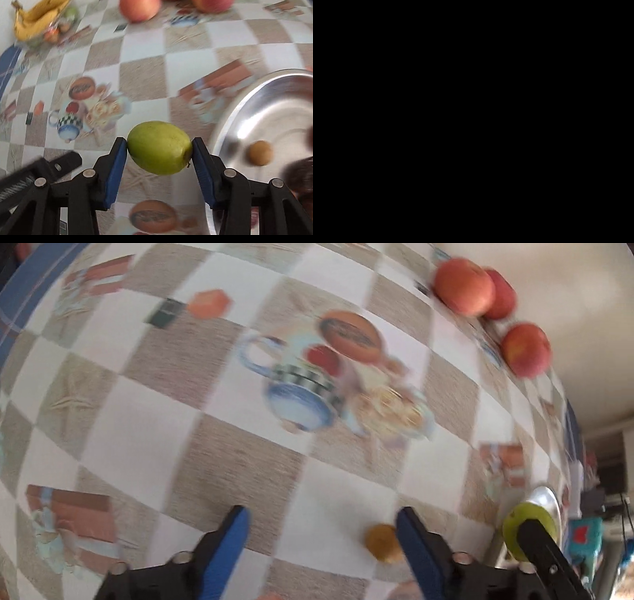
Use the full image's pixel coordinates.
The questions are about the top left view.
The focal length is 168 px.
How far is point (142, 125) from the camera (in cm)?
11.7
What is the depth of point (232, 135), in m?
0.15
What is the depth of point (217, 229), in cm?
10.5
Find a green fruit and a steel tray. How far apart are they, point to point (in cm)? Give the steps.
Green fruit: pixel (159, 147), depth ~ 10.5 cm
Steel tray: pixel (240, 110), depth ~ 14.4 cm
Offset across the image ~ 7.9 cm
Depth offset = 14.4 - 10.5 = 3.9 cm
Straight-line distance = sqrt(offset across the image**2 + depth offset**2) = sqrt(7.9**2 + 3.9**2) = 8.8 cm
